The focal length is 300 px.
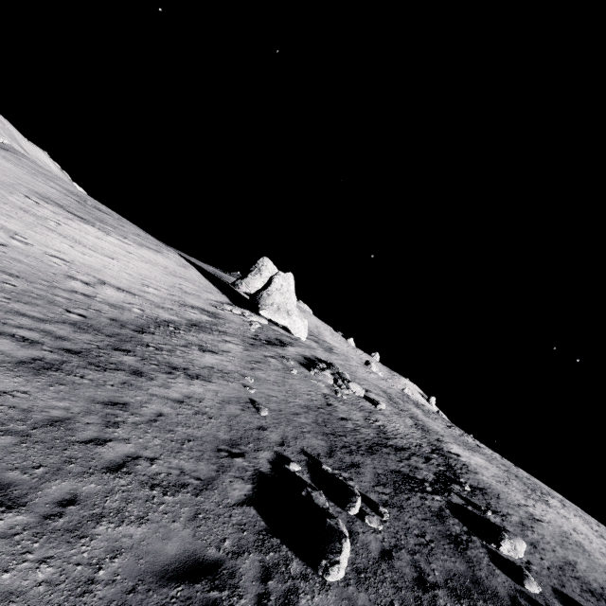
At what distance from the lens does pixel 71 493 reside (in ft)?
19.9

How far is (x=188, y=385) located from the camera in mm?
12812

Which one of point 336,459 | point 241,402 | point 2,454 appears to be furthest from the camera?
point 241,402

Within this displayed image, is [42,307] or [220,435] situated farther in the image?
[42,307]

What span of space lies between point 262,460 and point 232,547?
3618 mm

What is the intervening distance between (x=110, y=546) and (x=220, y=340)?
1471cm

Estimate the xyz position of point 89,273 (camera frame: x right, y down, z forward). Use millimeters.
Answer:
(-13279, -1855, 18844)

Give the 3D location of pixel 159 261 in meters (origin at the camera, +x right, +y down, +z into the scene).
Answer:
(-14.42, -4.14, 30.45)

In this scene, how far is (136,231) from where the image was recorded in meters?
38.2

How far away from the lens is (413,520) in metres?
10.6

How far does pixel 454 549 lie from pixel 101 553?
34.2ft

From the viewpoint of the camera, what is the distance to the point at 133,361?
12555mm

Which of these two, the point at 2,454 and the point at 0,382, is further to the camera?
the point at 0,382

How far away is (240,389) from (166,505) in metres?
7.86

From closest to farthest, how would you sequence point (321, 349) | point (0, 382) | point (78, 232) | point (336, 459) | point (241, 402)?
1. point (0, 382)
2. point (336, 459)
3. point (241, 402)
4. point (78, 232)
5. point (321, 349)

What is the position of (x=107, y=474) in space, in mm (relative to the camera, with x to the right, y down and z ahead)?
(-4467, 3926, 6922)

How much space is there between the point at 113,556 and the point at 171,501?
175cm

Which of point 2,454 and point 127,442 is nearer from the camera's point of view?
point 2,454

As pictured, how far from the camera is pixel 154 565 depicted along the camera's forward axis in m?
5.49

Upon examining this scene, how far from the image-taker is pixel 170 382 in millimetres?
12414

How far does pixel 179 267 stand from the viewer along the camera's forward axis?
109 ft

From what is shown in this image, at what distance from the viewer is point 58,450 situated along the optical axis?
6.93 meters

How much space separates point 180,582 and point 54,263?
18.4m
